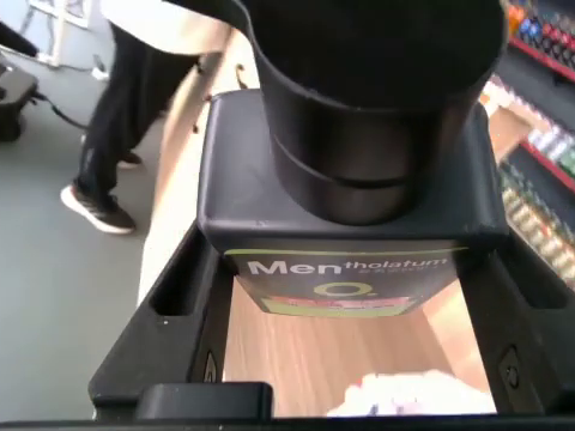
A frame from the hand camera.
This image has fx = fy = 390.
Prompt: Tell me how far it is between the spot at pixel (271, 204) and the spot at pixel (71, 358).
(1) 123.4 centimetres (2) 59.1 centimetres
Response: (1) 123.4 centimetres

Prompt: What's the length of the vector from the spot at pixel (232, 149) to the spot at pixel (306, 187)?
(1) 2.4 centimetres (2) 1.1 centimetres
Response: (1) 2.4 centimetres

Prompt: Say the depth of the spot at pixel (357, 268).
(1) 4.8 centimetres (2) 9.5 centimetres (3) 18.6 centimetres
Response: (2) 9.5 centimetres

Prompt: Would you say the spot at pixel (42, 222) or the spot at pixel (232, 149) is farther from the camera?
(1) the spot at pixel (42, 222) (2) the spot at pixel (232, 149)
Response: (1) the spot at pixel (42, 222)

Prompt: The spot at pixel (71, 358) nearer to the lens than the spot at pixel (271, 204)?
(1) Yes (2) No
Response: (2) No

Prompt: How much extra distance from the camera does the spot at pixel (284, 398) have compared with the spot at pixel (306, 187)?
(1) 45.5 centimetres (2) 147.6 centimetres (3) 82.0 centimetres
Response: (1) 45.5 centimetres

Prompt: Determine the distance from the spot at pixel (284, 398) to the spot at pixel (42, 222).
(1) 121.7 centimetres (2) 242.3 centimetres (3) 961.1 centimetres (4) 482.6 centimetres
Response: (1) 121.7 centimetres

